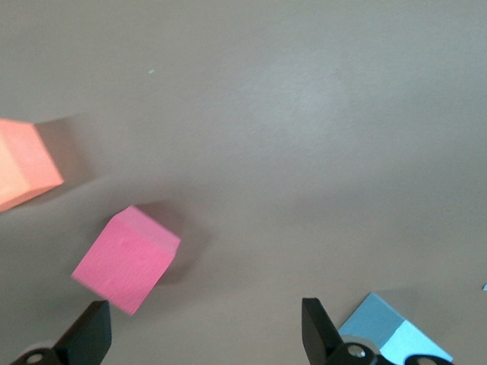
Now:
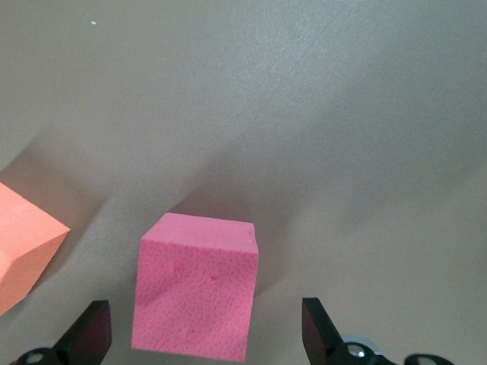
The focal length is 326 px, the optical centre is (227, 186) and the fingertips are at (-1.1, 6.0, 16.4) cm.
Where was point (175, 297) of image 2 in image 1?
[114, 258]
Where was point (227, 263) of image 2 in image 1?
[154, 254]
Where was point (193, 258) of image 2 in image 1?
[137, 242]
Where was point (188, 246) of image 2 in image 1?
[138, 234]
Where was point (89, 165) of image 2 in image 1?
[99, 151]
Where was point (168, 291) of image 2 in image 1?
[112, 253]
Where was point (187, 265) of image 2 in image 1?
[131, 244]
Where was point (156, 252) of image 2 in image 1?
[118, 228]
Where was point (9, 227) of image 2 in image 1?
[33, 166]
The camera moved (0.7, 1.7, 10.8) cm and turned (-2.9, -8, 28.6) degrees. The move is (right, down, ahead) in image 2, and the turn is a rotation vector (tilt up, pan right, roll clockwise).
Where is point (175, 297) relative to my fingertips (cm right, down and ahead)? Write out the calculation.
In image 1: (114, 258)
Lens distortion: small
Without the rotation = (114, 258) rotated by (2.9, 8, -28.6) degrees = (204, 272)
Parallax in x = 204 − 175 = 29 px
Pixels from centre = 204 − 227 = -23 px
Depth = (focal length × move right − pixels from centre × move ahead) / parallax = (326 × 0.7 − (-23) × 10.8) / 29 = (228.2 − (-248.4)) / 29 = 476.6 / 29 = 16.4 cm
Right of the camera = (x − centre x) × depth / focal length = (175 − 227) × 16.4 / 326 = -2.6 cm
Down from the camera = (y − centre y) × depth / focal length = (297 − 186) × 16.4 / 326 = 5.6 cm
From the fingertips = (right, down, depth) − fingertips = (-2.6, 5.6, 16.4) − (-1.1, 6.0, 16.4) = (-1.5, -0.4, 0.0) cm
Between the fingers? yes
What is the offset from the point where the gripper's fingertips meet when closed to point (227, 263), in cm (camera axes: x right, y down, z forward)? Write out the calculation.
In image 1: (154, 254)
Lens distortion: small, but the parallax is too slight for a reliable depth
Depth ≈ 16.1 cm
Right of the camera = (x − centre x) × depth / focal length = (227 − 227) × 16.1 / 326 = 0.0 cm
Down from the camera = (y − centre y) × depth / focal length = (263 − 186) × 16.1 / 326 = 3.8 cm
From the fingertips = (right, down, depth) − fingertips = (0.0, 3.8, 16.1) − (-1.1, 6.0, 16.4) = (1.1, -2.2, -0.3) cm
Between the fingers? no
